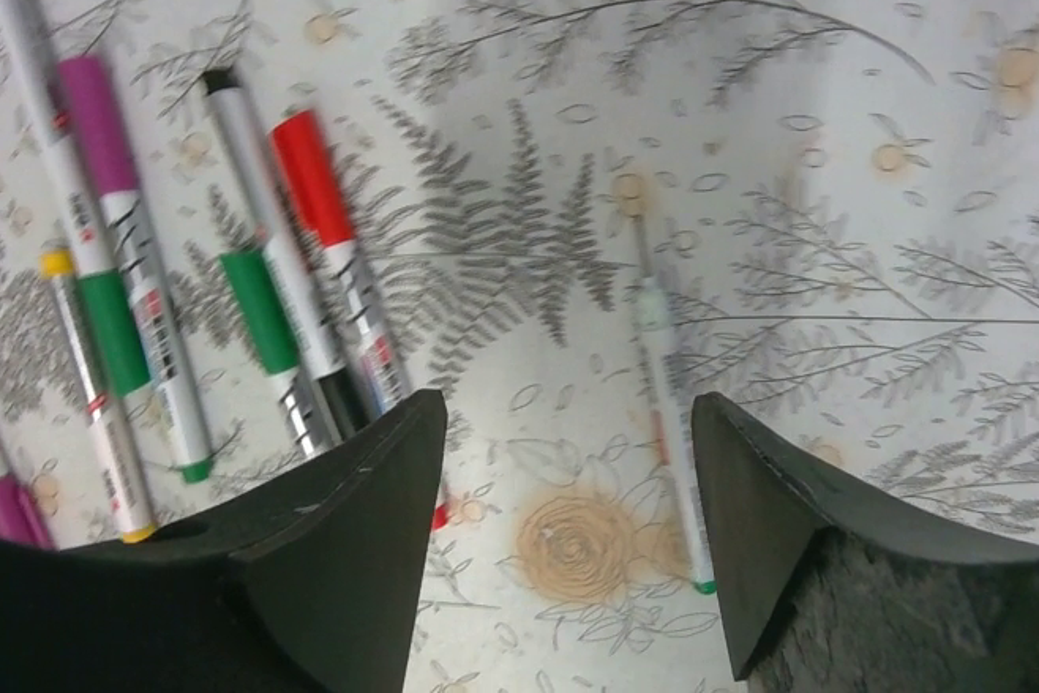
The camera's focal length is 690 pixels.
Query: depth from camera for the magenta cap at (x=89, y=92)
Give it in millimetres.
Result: 209 mm
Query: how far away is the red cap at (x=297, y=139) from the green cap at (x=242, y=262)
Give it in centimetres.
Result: 4.4 cm
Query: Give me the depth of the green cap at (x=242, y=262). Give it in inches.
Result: 8.5 in
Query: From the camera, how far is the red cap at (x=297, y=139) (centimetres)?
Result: 20.6 cm
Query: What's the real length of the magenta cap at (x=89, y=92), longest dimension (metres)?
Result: 0.042 m
